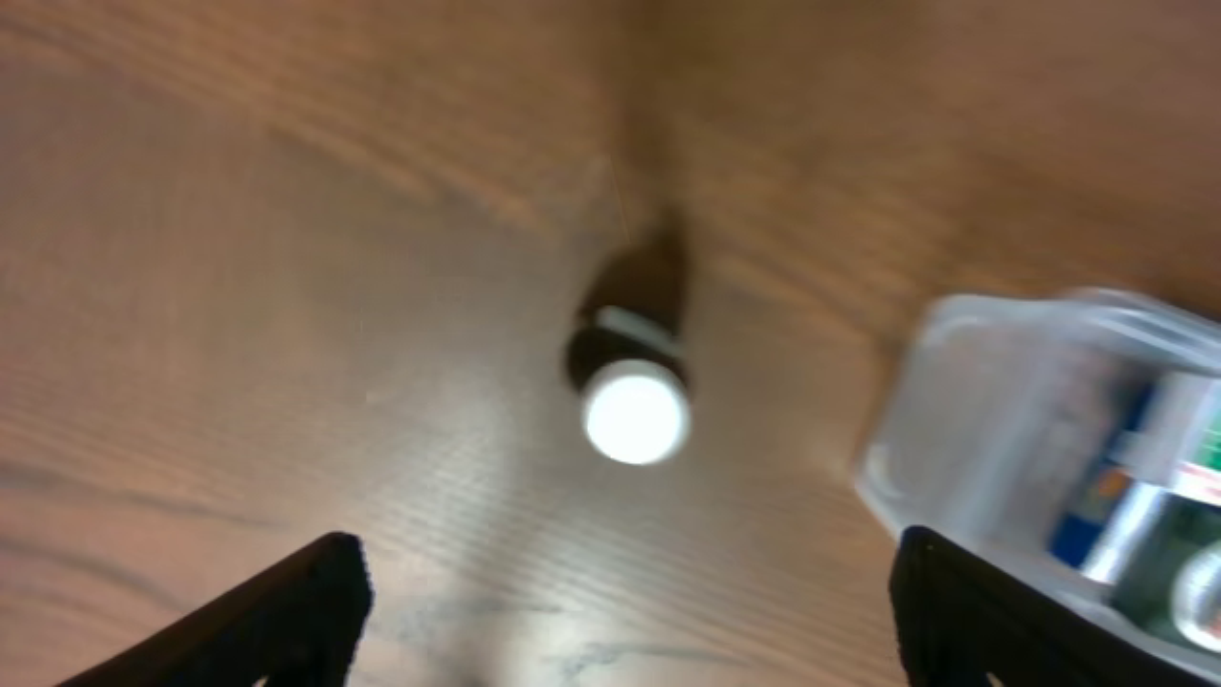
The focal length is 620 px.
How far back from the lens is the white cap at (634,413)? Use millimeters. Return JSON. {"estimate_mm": 193}
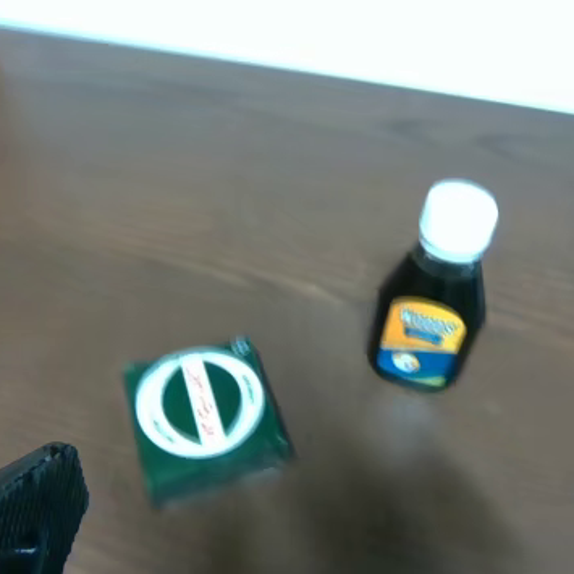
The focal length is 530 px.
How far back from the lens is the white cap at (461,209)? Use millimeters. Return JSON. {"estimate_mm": 220}
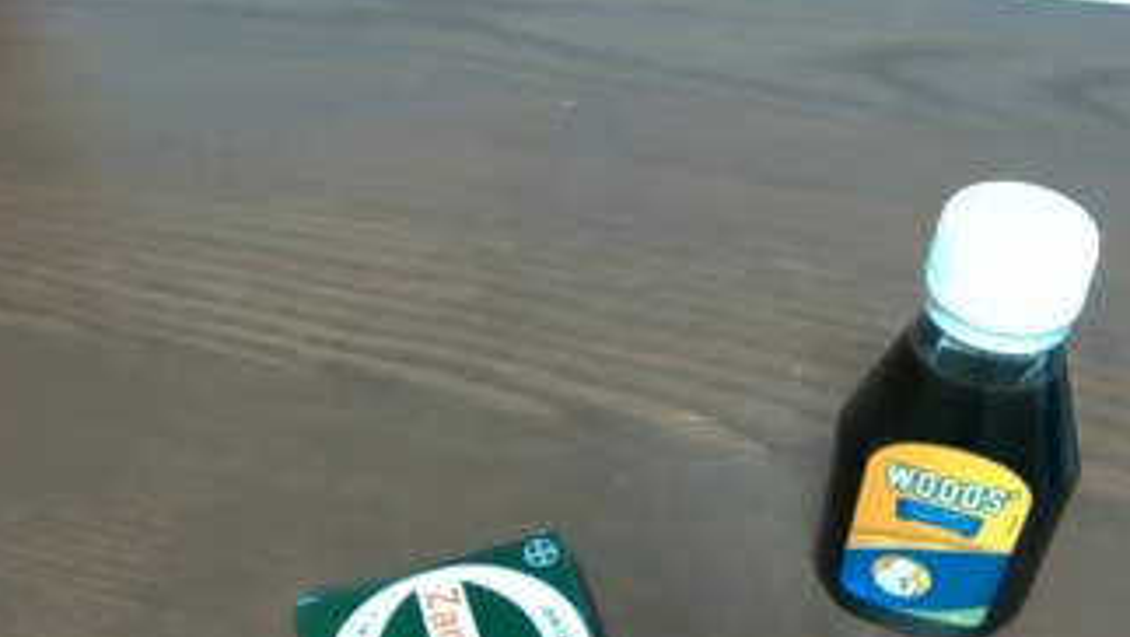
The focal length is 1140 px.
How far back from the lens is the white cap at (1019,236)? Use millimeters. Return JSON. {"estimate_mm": 215}
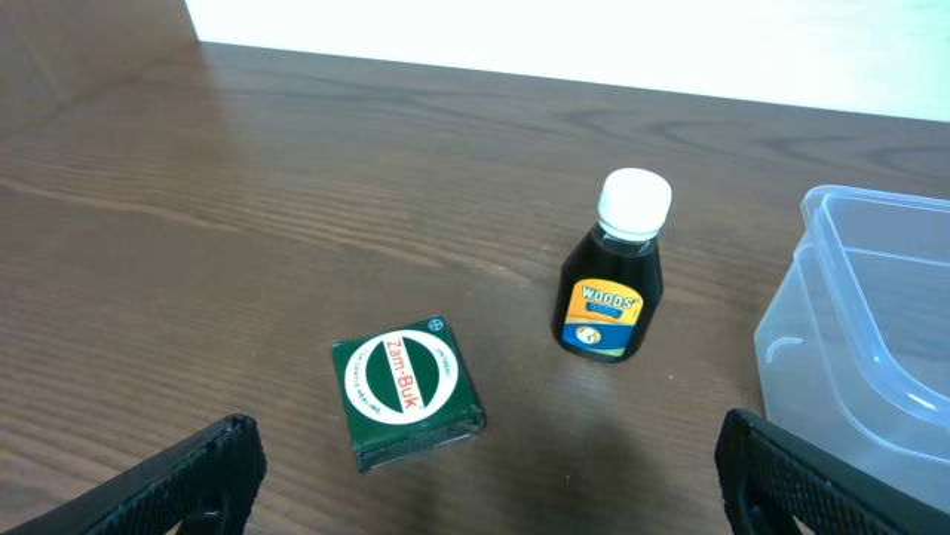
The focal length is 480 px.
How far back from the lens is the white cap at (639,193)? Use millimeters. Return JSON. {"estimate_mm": 216}
